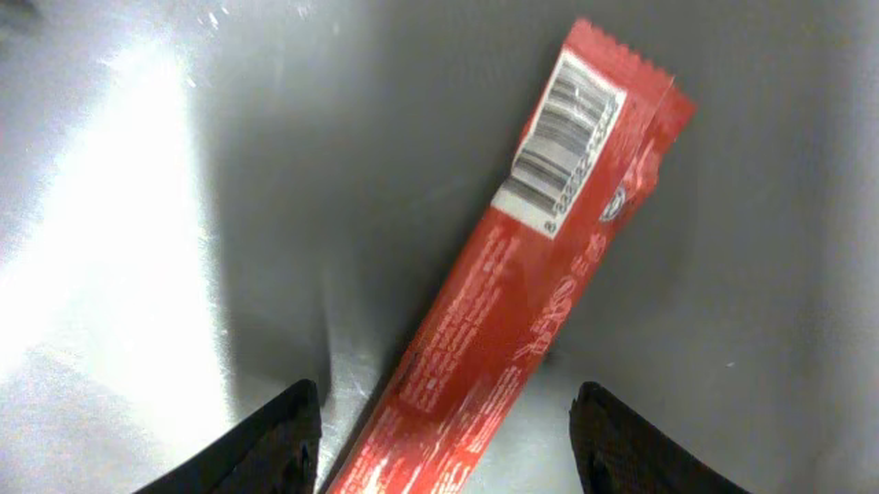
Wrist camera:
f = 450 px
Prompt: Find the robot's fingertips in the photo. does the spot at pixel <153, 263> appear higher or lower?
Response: higher

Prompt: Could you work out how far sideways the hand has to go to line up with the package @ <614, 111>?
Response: right 3.5 cm

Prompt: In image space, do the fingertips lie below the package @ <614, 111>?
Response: yes

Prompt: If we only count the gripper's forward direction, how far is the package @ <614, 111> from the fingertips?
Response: 2.1 cm

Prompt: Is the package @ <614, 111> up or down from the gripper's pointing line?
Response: up

